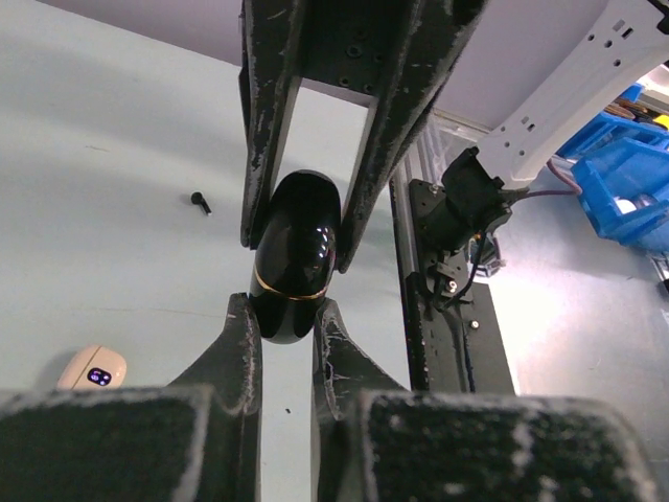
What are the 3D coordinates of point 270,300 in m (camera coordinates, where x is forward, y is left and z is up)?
(0.129, 0.019, -0.014)

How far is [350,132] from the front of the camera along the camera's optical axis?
0.71 metres

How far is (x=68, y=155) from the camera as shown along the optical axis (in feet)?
1.58

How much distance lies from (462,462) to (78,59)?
2.263 feet

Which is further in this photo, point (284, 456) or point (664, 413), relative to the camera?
point (664, 413)

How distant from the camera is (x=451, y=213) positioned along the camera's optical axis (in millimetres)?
586

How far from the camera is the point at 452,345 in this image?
0.55m

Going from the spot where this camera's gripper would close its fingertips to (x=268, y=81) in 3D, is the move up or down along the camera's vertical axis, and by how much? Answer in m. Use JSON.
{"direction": "up", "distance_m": 0.066}

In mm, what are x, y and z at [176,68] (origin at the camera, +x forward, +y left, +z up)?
(629, 229, 263)

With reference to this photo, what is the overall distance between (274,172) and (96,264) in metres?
0.37

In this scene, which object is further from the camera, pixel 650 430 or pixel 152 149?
pixel 650 430

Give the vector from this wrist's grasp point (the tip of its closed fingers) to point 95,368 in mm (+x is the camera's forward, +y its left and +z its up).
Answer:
(206, 183, -78)

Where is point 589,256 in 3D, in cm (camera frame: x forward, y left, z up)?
(77.4, -41.7, -1.0)

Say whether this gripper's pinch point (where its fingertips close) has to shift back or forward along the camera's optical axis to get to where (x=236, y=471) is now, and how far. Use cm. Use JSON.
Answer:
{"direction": "back", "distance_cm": 9.8}

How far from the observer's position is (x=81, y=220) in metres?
0.45

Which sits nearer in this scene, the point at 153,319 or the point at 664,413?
the point at 153,319

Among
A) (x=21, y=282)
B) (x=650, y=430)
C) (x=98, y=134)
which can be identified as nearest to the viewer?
(x=21, y=282)

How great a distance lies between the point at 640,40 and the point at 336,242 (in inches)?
15.81

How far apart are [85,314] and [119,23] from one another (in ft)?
1.69

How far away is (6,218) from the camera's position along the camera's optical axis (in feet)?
1.36

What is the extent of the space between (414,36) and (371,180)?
0.130 feet

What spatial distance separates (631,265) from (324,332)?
2.849 feet

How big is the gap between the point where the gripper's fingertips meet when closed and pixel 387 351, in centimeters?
38.2

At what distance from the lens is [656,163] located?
0.84m

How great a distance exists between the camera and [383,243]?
1.987ft

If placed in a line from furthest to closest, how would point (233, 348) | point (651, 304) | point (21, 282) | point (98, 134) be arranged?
point (651, 304)
point (98, 134)
point (21, 282)
point (233, 348)

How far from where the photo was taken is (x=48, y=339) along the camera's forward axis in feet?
1.22
